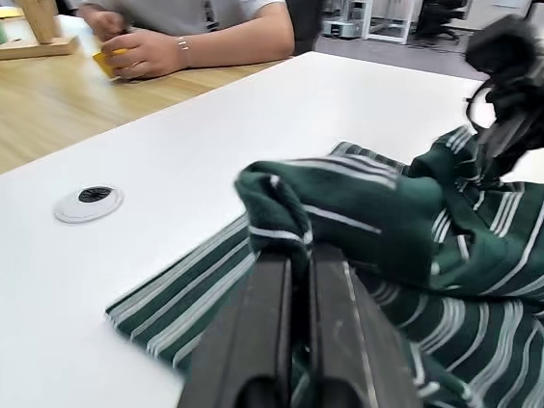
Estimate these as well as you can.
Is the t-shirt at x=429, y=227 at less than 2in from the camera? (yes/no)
no
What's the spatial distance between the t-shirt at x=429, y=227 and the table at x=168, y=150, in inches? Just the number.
12.3
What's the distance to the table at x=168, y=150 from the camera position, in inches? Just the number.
14.3
